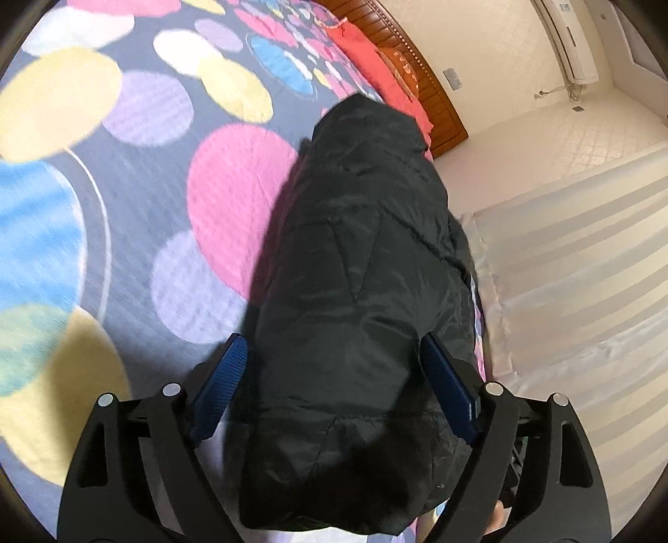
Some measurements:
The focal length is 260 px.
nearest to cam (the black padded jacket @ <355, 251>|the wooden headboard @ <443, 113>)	black padded jacket
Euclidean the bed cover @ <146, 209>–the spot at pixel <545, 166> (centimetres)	165.0
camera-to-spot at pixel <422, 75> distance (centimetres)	129.5
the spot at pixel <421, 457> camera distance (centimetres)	8.5
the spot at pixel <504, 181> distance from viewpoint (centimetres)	116.0
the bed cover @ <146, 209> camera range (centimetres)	10.7
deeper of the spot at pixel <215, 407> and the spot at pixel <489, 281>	spot at pixel <489, 281>
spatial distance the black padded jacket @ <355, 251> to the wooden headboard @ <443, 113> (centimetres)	191.3
